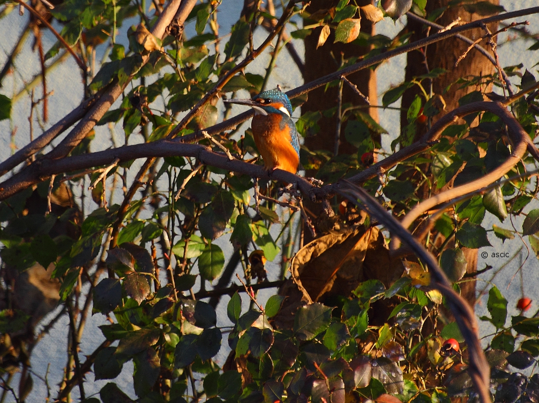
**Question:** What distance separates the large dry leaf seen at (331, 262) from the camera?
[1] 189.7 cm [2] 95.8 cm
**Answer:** [2]

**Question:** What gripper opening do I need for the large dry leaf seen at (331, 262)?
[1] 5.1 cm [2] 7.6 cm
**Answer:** [2]

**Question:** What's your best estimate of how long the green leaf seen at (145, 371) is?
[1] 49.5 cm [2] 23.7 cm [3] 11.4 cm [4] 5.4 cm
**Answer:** [4]

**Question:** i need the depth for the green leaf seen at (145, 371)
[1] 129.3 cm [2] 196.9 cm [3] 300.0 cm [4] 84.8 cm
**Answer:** [4]

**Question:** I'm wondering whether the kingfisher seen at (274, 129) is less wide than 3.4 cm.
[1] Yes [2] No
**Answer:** [2]

